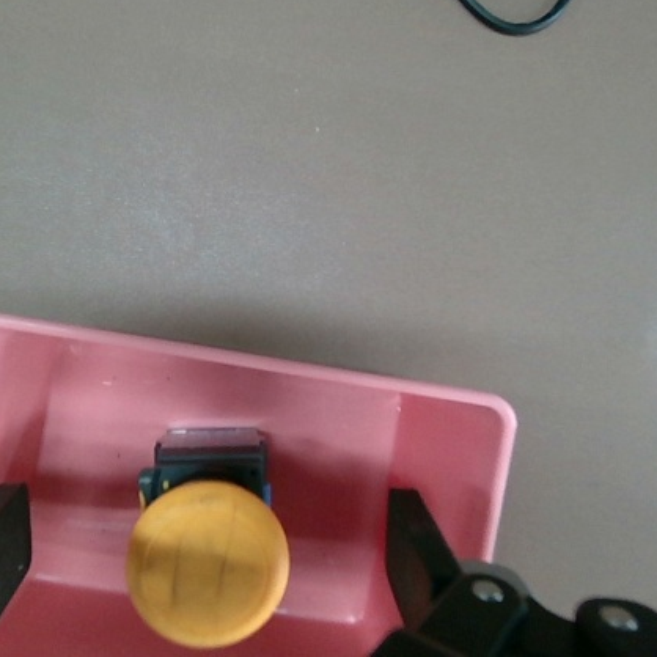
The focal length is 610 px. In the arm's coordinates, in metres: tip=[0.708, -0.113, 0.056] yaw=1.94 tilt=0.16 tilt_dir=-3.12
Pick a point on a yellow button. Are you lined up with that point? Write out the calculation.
Yellow button: at (209, 546)
Going straight down, the gripper lands at: (213, 503)
Error right in the image ≈ -0.002 m
Error up in the image ≈ -0.002 m
Image right, in the arm's axes = (cos(yaw), sin(yaw)) = (cos(1.94), sin(1.94)) = (-0.361, 0.933)
Image up, in the arm's axes = (-sin(yaw), cos(yaw)) = (-0.933, -0.361)
Move = error right × image right + error up × image up = -0.002 × (-0.361, 0.933) + (-0.002) × (-0.933, -0.361) = (0.003, -0.001) m
Target = tip + move = (0.708, -0.113) + (0.003, -0.001) = (0.711, -0.114) m
Distance to move = √(0.003² + (-0.001)²) = 0.003 m
Lined up (within 0.02 m)? 0.003 < 0.02, so yes
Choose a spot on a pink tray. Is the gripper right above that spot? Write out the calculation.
Pink tray: at (58, 409)
Going straight down, the gripper lands at: (213, 503)
Error right in the image ≈ -0.056 m
Error up in the image ≈ 0.017 m
Image right, in the arm's axes = (cos(yaw), sin(yaw)) = (cos(1.94), sin(1.94)) = (-0.361, 0.933)
Image up, in the arm's axes = (-sin(yaw), cos(yaw)) = (-0.933, -0.361)
Move = error right × image right + error up × image up = -0.056 × (-0.361, 0.933) + 0.017 × (-0.933, -0.361) = (0.004, -0.058) m
Target = tip + move = (0.708, -0.113) + (0.004, -0.058) = (0.712, -0.171) m
Distance to move = √(0.004² + (-0.058)²) = 0.058 m
Lined up (within 0.02 m)? 0.058 ≥ 0.02, so no
